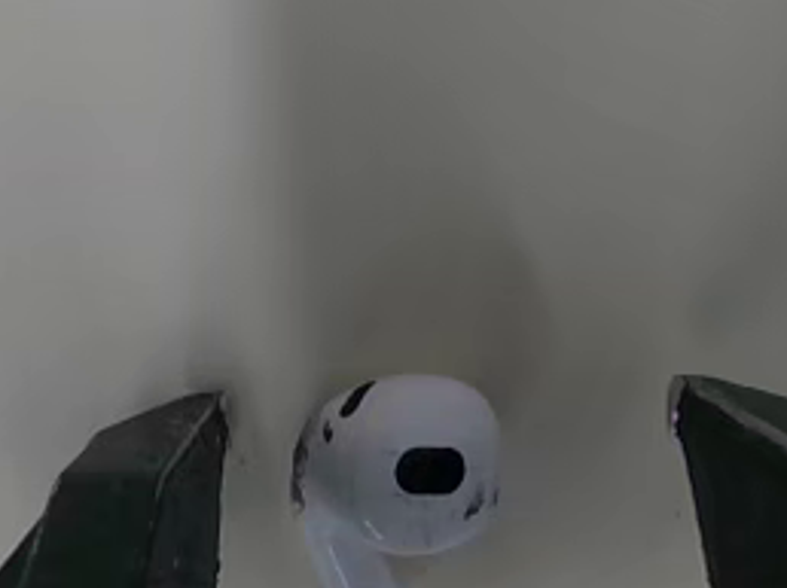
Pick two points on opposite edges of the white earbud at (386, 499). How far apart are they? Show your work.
Actual size: about 1.6 cm
Edge pixels: (300, 440), (456, 546)
Size in the image = sqrt((456 - 300)^2 + (546 - 440)^2) = 189 px
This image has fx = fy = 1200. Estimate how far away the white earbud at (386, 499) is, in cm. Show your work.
Depth = focal length * actual size / size in the image = 1200 * 1.6 / 189 = 10.2 cm
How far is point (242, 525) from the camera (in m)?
0.105
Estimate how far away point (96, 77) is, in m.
0.091
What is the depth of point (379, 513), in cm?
9.9
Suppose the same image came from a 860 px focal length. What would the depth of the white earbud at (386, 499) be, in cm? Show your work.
Depth = focal length * actual size / size in the image = 860 * 1.6 / 189 = 7.3 cm
